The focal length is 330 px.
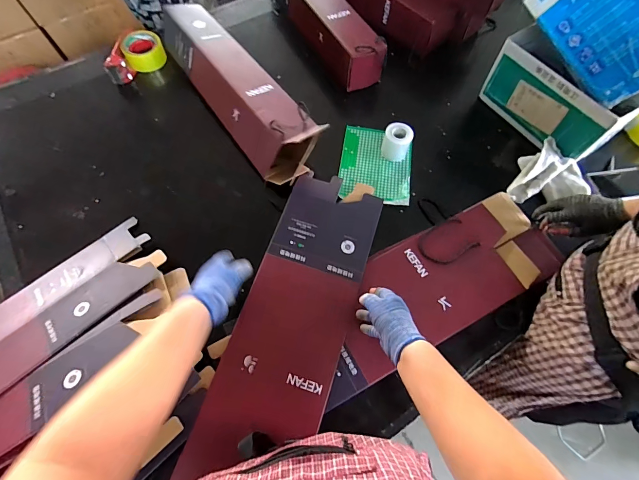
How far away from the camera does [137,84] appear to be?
0.853m

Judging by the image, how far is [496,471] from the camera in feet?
1.104

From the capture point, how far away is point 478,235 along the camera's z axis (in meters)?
0.661

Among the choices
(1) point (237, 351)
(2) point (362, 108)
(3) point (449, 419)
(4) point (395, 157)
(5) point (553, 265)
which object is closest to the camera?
(3) point (449, 419)

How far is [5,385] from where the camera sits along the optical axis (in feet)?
1.652

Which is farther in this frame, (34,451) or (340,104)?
(340,104)

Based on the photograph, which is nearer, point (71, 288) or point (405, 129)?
point (71, 288)

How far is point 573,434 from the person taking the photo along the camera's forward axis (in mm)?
1190

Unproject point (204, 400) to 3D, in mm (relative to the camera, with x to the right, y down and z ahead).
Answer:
(-188, 263, 535)

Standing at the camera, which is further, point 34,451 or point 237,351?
point 237,351

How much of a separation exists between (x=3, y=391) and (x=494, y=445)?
2.258ft

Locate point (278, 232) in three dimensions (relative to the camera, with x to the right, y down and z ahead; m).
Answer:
(-0.082, -0.015, 0.659)

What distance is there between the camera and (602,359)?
0.501 metres

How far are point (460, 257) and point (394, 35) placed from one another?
61.6cm

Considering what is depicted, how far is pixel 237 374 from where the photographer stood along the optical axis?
0.552 metres

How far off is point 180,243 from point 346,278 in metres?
0.335

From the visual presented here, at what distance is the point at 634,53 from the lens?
1.773 ft

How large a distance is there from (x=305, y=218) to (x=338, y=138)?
27.4 centimetres

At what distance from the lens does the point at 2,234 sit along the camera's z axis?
676mm

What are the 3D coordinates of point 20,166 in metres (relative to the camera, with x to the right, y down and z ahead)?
(-0.673, -0.165, 0.736)

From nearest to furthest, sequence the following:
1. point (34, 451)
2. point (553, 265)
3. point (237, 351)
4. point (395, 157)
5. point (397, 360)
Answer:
point (34, 451), point (397, 360), point (237, 351), point (553, 265), point (395, 157)

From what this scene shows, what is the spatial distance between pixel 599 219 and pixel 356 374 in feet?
1.687

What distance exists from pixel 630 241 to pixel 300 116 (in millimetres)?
584
